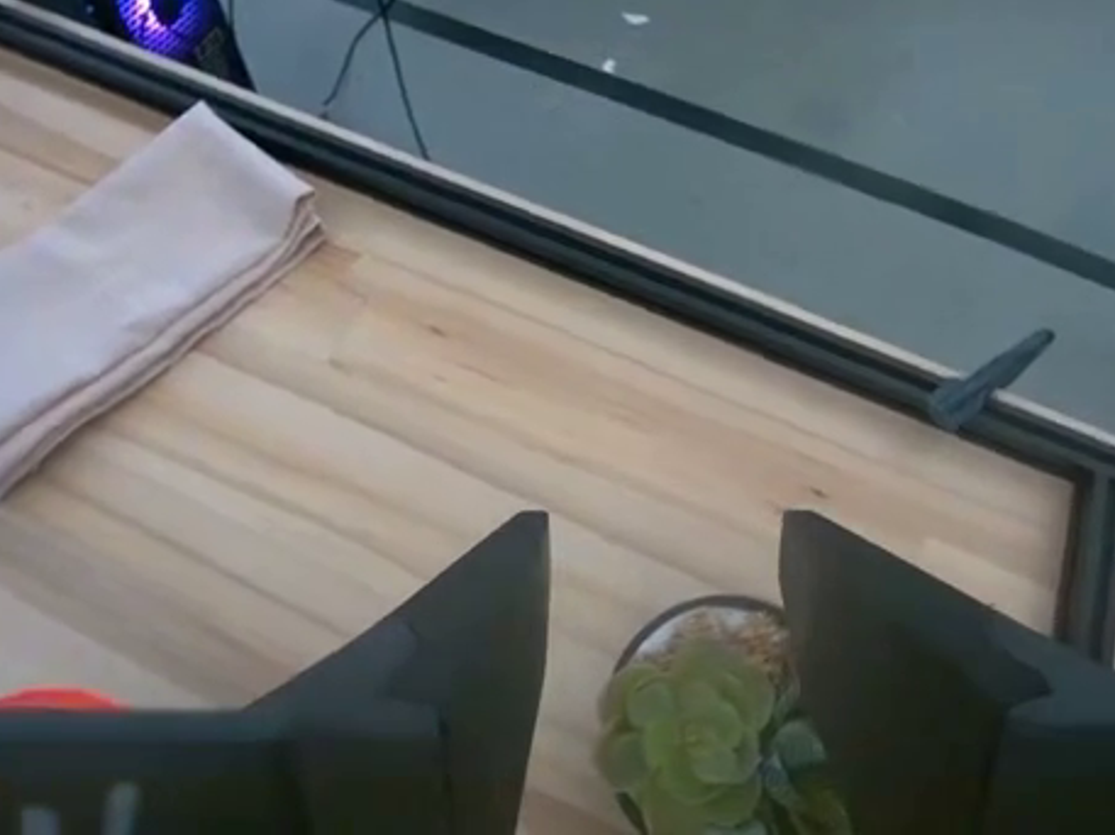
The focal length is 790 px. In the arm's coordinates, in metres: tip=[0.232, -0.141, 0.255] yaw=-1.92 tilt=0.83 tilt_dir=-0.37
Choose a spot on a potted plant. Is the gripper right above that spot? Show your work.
Potted plant: pixel (708, 745)
Where the gripper would land: (614, 703)
Offset right in the image ≈ 0.033 m
Offset up in the image ≈ -0.016 m
Image right, in the arm's axes = (cos(yaw), sin(yaw)) = (cos(-1.92), sin(-1.92)) = (-0.342, -0.940)
Image up, in the arm's axes = (-sin(yaw), cos(yaw)) = (0.940, -0.342)
Move = offset right × image right + offset up × image up = 0.033 × (-0.342, -0.940) + (-0.016) × (0.940, -0.342) = (-0.026, -0.026) m
Target = tip + move = (0.232, -0.141) + (-0.026, -0.026) = (0.206, -0.167) m
Distance to move = √((-0.026)² + (-0.026)²) = 0.037 m
Lined up (within 0.02 m)? 0.037 ≥ 0.02, so no
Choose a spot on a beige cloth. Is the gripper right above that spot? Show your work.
Beige cloth: pixel (18, 350)
Where the gripper would land: (614, 703)
Offset right in the image ≈ -0.301 m
Offset up in the image ≈ 0.168 m
Image right, in the arm's axes = (cos(yaw), sin(yaw)) = (cos(-1.92), sin(-1.92)) = (-0.342, -0.940)
Image up, in the arm's axes = (-sin(yaw), cos(yaw)) = (0.940, -0.342)
Move = offset right × image right + offset up × image up = -0.301 × (-0.342, -0.940) + 0.168 × (0.940, -0.342) = (0.261, 0.225) m
Target = tip + move = (0.232, -0.141) + (0.261, 0.225) = (0.493, 0.084) m
Distance to move = √(0.261² + 0.225²) = 0.345 m
Lined up (within 0.02 m)? 0.345 ≥ 0.02, so no
